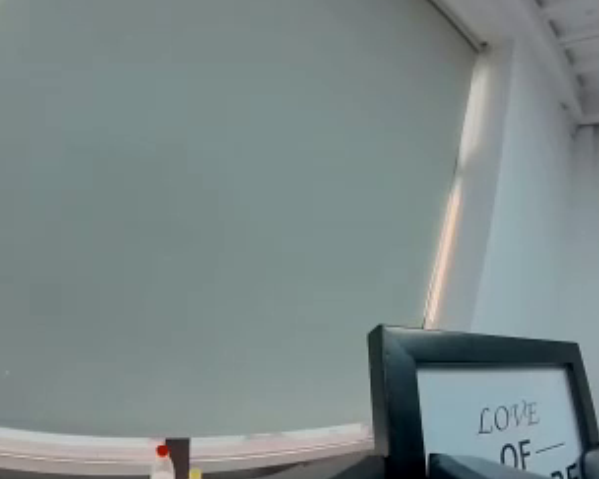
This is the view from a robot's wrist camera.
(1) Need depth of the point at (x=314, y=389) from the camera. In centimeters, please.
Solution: 103.3 cm.
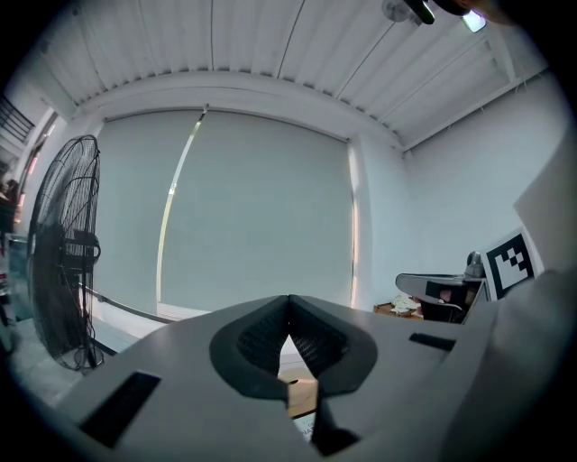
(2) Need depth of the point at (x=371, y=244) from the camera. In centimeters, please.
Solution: 127.9 cm.
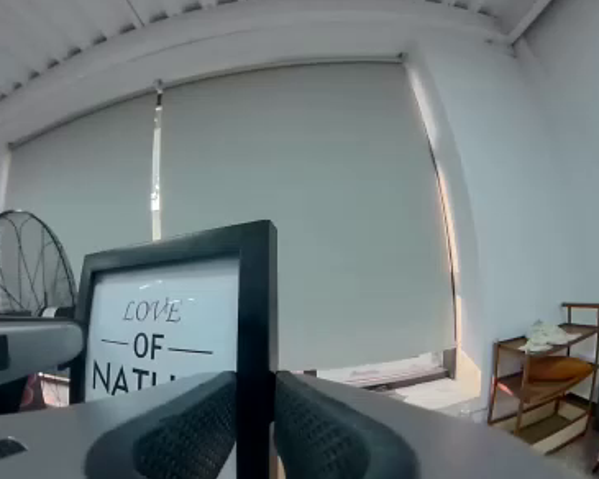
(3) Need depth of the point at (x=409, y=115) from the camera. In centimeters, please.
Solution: 173.3 cm.
